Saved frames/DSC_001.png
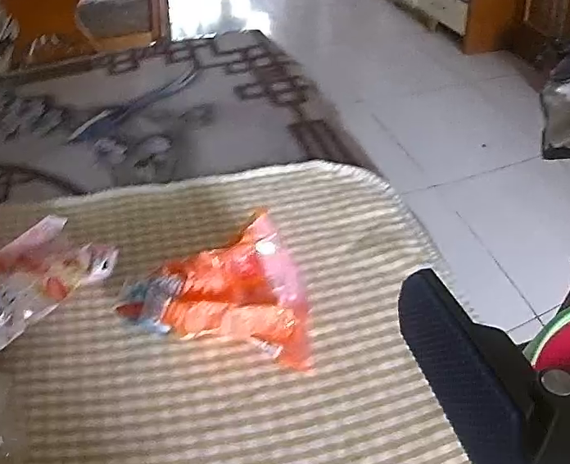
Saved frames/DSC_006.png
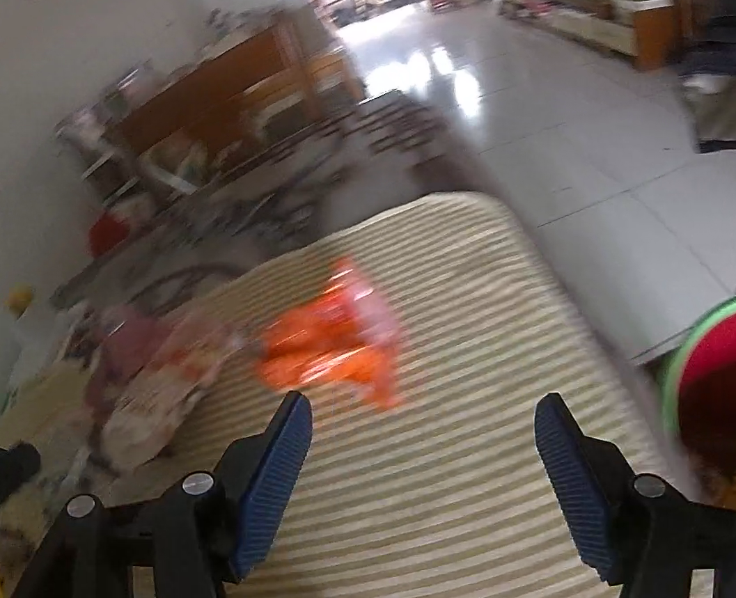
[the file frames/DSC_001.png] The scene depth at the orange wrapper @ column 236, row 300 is 12.5 inches.
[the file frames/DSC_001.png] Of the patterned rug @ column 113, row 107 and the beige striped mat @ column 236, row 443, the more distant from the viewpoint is the patterned rug.
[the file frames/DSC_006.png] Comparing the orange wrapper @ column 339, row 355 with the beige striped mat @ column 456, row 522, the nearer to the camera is the beige striped mat.
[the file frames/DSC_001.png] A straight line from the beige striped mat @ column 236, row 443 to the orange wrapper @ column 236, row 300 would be 3.6 inches long.
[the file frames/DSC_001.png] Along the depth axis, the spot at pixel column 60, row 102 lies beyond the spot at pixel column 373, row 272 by 7.6 inches.
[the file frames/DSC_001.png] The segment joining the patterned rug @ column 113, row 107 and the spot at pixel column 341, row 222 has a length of 12.7 inches.
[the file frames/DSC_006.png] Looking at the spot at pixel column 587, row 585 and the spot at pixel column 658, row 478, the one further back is the spot at pixel column 587, row 585.
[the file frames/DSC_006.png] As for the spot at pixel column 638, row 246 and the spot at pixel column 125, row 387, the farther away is the spot at pixel column 638, row 246.
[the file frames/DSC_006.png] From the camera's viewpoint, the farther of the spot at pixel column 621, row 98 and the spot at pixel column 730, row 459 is the spot at pixel column 621, row 98.
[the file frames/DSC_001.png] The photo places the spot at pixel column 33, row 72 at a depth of 25.3 inches.
